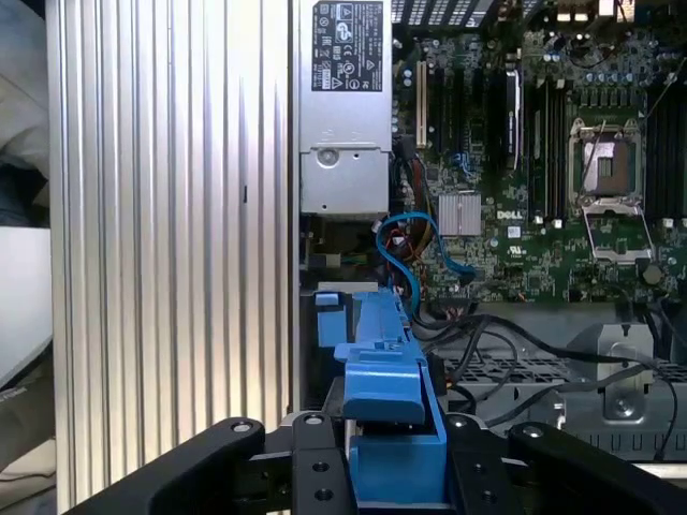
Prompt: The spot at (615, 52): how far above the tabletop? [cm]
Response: 2 cm.

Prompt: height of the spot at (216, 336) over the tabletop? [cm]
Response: 0 cm.

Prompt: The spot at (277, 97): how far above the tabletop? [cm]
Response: 0 cm.

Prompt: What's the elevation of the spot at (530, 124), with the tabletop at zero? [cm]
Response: 3 cm.

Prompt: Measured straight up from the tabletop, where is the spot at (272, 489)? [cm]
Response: 36 cm.

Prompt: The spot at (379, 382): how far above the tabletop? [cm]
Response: 35 cm.

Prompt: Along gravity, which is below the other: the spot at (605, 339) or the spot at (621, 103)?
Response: The spot at (621, 103).

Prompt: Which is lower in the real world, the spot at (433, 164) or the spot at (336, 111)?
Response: The spot at (433, 164).

